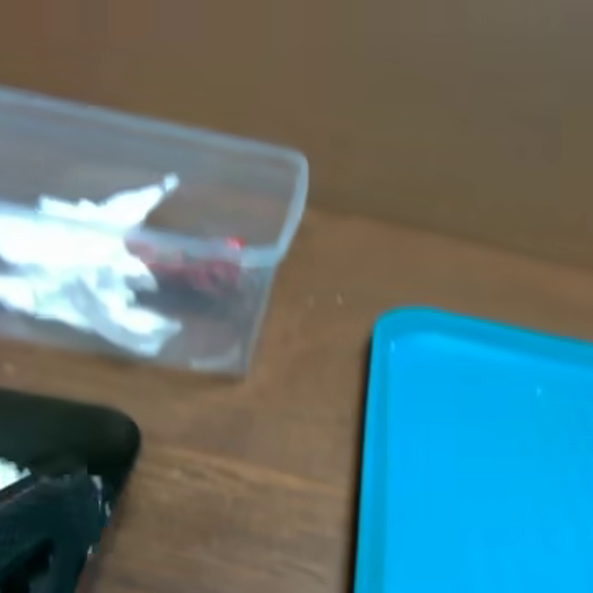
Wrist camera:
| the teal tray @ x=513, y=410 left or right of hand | Right |
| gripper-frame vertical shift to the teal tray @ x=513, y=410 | Down: 163 millimeters |
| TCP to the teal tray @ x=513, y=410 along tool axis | 230 millimeters |
